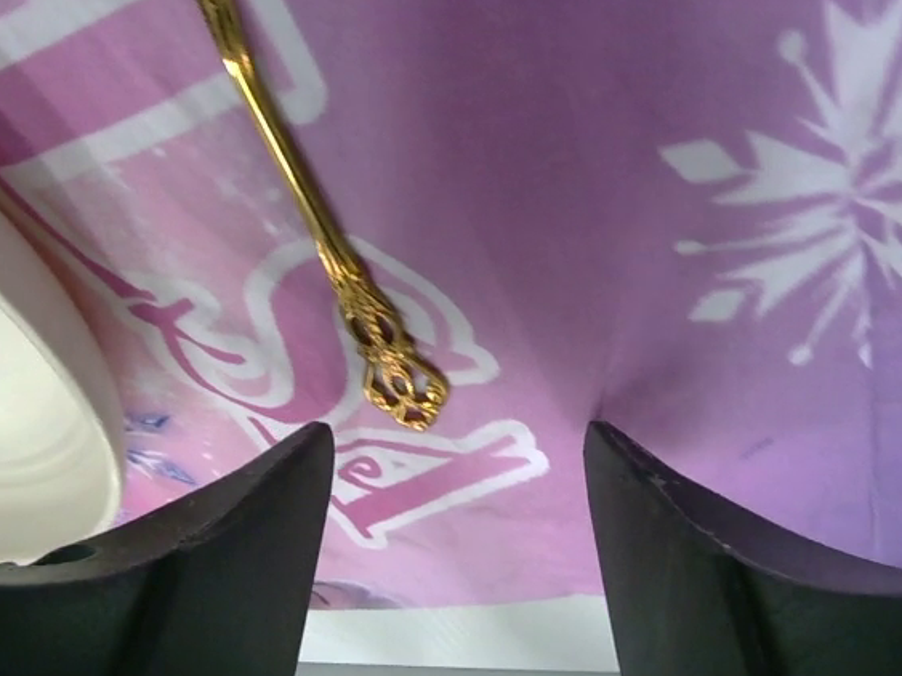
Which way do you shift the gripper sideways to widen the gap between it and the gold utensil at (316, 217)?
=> right
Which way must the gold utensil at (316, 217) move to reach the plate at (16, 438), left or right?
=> left
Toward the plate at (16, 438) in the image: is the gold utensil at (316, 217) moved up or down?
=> down
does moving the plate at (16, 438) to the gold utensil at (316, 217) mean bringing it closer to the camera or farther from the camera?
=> closer
